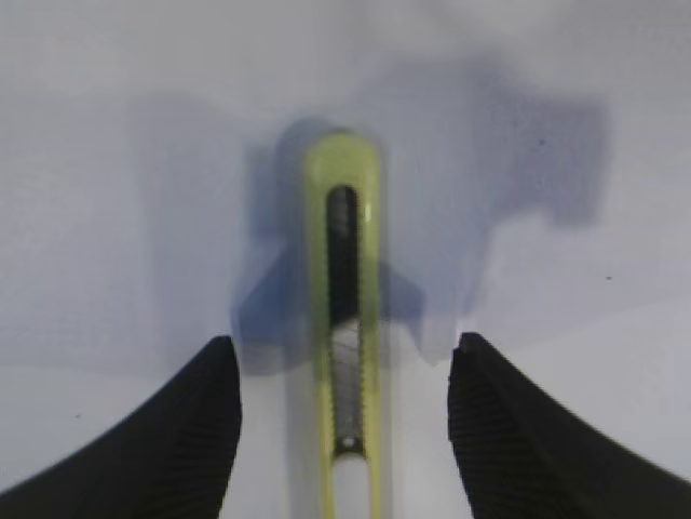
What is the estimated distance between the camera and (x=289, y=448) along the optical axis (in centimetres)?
13.9

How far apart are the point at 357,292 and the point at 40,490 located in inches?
2.69

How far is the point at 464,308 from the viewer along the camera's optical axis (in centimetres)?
12.6

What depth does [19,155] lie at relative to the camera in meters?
0.105

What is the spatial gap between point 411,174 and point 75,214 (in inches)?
2.78

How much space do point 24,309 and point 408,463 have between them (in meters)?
0.102

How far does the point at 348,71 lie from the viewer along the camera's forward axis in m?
0.104

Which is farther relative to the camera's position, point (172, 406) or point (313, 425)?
point (313, 425)

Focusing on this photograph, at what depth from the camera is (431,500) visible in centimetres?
15.0

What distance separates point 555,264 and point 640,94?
40 mm

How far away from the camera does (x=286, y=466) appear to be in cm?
14.1

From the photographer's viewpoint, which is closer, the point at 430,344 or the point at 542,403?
the point at 542,403

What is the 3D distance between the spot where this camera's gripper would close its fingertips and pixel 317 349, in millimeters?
6

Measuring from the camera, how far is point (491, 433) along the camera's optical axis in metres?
0.093

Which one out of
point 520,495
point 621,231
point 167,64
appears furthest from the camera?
point 621,231

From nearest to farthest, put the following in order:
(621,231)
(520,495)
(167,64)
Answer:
(520,495) → (167,64) → (621,231)

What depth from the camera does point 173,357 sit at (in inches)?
4.94

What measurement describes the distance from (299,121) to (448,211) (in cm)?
3.8

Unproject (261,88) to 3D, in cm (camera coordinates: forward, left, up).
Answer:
(10.4, 1.7, 2.9)

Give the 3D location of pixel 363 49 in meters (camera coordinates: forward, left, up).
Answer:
(0.102, -0.003, 0.036)

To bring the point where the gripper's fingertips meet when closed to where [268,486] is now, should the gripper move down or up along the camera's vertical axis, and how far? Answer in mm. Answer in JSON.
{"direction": "down", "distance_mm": 41}

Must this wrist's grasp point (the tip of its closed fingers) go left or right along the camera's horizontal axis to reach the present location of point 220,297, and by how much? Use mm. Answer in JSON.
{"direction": "left", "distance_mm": 28}

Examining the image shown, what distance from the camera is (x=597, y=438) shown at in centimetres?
7.7

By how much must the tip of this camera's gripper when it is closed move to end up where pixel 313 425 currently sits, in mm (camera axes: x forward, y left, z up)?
(15, 7, -22)

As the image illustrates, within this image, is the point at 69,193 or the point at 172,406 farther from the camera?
the point at 69,193

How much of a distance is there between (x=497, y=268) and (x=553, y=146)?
30mm

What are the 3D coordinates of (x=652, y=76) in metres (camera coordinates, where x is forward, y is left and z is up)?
(0.108, -0.062, 0.033)
